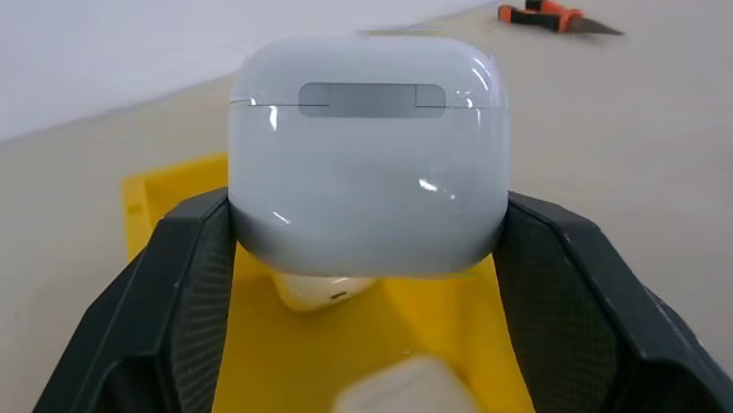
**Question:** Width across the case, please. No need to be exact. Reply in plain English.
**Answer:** The breadth of the case is about 5 centimeters.

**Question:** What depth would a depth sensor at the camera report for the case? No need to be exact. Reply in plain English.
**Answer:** The camera sees the case at a depth of 9 centimeters.

